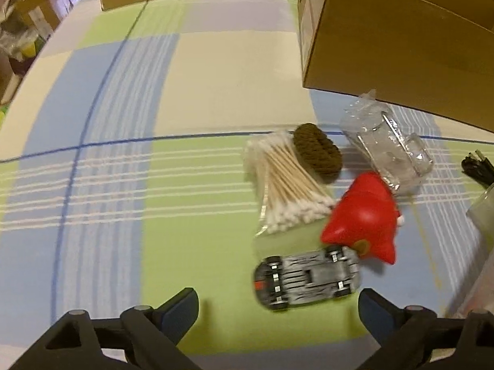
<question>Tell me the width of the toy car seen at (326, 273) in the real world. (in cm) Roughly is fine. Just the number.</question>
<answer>3</answer>
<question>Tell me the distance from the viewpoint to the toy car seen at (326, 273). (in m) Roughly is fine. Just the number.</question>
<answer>0.18</answer>
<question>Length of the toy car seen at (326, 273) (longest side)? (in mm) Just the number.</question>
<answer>65</answer>
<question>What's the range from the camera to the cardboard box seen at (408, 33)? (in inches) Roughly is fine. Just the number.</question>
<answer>8</answer>
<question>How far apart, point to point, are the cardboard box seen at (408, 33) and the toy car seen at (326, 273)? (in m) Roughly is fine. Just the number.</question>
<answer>0.21</answer>
